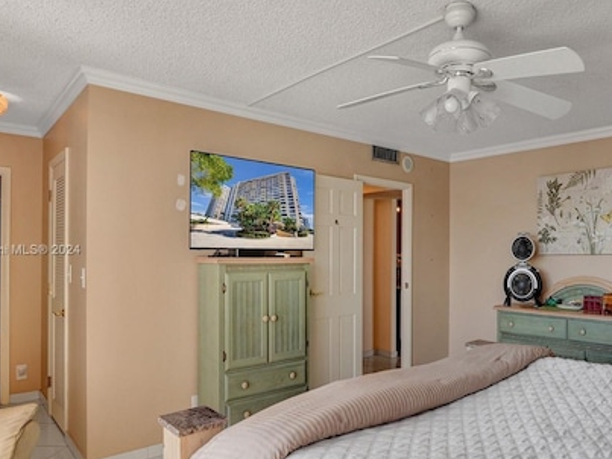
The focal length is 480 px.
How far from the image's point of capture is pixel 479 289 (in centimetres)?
491

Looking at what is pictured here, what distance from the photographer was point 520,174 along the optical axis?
459cm

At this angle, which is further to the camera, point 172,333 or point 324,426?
point 172,333

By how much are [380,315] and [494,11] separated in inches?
173

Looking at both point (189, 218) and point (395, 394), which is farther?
point (189, 218)

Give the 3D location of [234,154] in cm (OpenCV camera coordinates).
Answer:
(-52, -56, 379)

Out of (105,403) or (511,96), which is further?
(105,403)

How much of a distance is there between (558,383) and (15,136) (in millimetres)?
4643

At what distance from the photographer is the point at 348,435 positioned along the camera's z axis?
161 centimetres

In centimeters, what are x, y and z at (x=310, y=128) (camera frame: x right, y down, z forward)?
(6, -86, 420)

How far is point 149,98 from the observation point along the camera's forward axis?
341cm

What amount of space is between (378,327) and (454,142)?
8.44 ft

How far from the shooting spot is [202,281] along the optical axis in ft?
11.5

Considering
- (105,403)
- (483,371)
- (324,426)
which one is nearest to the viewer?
(324,426)

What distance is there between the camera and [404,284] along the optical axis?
4.94m

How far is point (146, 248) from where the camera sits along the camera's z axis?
3.36m

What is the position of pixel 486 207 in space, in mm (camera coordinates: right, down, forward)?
(1911, -231, 4874)

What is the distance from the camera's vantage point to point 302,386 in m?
3.48

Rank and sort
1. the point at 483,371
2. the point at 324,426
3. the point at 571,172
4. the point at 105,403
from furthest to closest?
1. the point at 571,172
2. the point at 105,403
3. the point at 483,371
4. the point at 324,426

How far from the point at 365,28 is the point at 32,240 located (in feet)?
11.8

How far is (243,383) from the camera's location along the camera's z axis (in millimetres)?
3206

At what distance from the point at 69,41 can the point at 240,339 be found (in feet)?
6.38

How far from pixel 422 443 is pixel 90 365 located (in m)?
2.30
